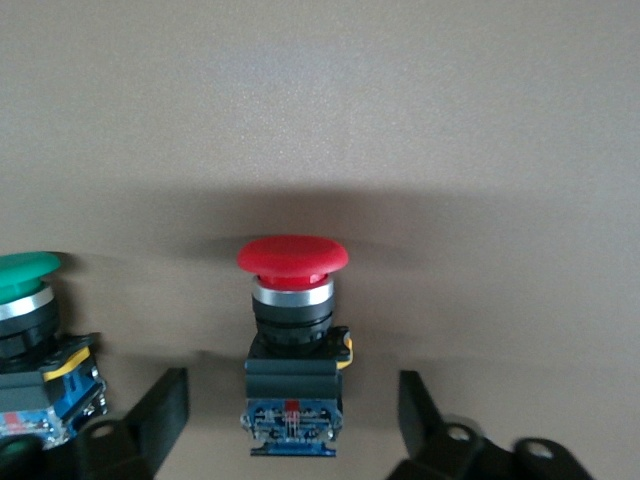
Prompt: Does the end effector have to travel left to line up with the green button?
Response: yes

Prompt: fingers -> the red cap: lateral, vertical, depth? Use millimetres. Number only. Use signs: + is right and up and forward.
Response: (-1, 56, -27)

Prompt: Vertically, in the gripper's view, how far is the green button from the jaws' center line? Use millimetres. Number only. Count up as positive.
Response: 52

